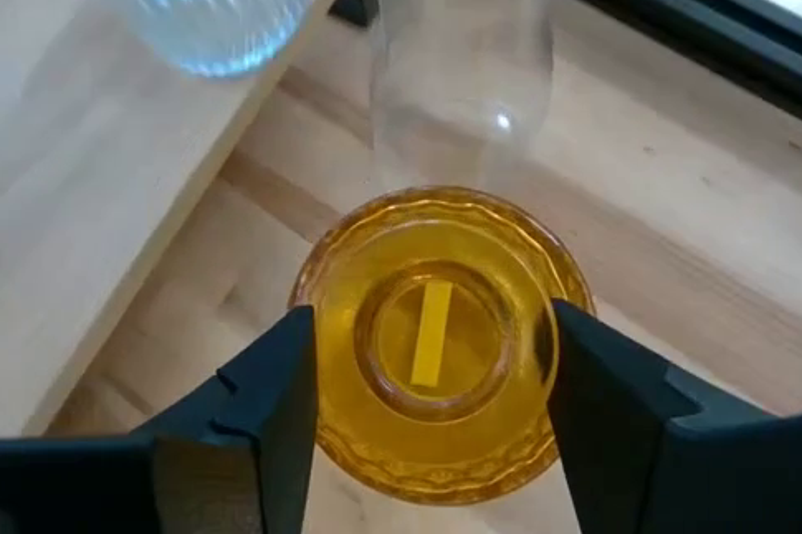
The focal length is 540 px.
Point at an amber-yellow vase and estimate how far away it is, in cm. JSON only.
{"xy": [435, 344], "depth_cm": 11.6}
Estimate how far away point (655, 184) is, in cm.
19.9
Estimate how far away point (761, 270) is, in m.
0.190
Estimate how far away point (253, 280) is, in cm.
21.0
